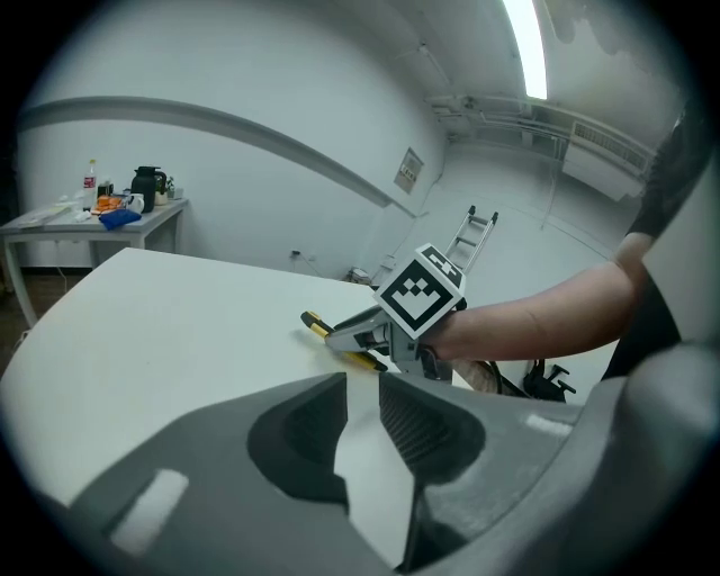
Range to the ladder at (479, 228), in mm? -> Depth: 2018 millimeters.
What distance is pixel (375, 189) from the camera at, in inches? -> Somewhere near 77.6 inches.
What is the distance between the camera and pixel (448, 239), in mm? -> It's about 2304 millimeters away.
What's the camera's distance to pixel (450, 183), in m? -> 2.284 meters from the camera.
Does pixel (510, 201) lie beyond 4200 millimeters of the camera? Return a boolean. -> false
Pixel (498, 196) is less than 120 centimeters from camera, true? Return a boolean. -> false
